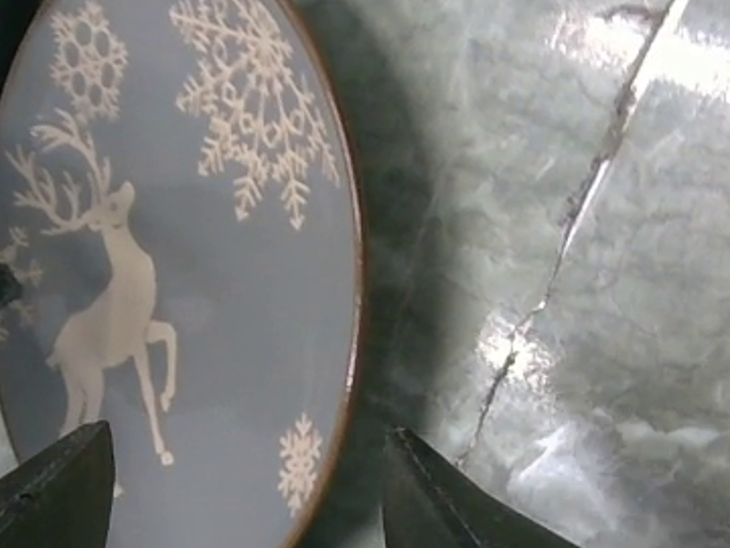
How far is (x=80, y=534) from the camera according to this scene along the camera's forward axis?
11.9 cm

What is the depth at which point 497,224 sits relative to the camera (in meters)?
0.187

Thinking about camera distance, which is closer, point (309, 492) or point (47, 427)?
point (309, 492)

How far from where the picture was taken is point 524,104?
18.3 centimetres

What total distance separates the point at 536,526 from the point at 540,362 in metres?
0.085

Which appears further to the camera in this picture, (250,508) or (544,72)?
(250,508)

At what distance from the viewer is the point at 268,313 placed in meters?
0.227

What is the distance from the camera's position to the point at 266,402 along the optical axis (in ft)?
0.740

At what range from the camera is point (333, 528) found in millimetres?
221

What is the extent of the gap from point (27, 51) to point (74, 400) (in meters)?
0.132

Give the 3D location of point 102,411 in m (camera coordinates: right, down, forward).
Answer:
(-0.097, 0.050, 0.283)

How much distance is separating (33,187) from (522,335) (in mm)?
213

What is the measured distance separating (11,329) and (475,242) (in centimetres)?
21.4

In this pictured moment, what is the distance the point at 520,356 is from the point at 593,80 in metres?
0.060

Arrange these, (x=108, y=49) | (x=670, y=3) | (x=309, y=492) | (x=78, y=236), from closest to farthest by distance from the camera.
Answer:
(x=670, y=3) < (x=309, y=492) < (x=108, y=49) < (x=78, y=236)

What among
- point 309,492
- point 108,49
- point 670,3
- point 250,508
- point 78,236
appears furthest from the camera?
point 78,236

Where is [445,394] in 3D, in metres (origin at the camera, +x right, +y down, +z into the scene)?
(0.019, 0.030, 0.196)

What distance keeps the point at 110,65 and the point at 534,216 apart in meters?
0.164

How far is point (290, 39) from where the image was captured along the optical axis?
0.655ft

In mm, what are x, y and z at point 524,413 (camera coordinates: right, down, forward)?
(35, 32, 182)

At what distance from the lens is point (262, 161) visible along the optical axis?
22.3cm

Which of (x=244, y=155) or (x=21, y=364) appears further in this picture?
(x=21, y=364)

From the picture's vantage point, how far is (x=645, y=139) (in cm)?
16.6
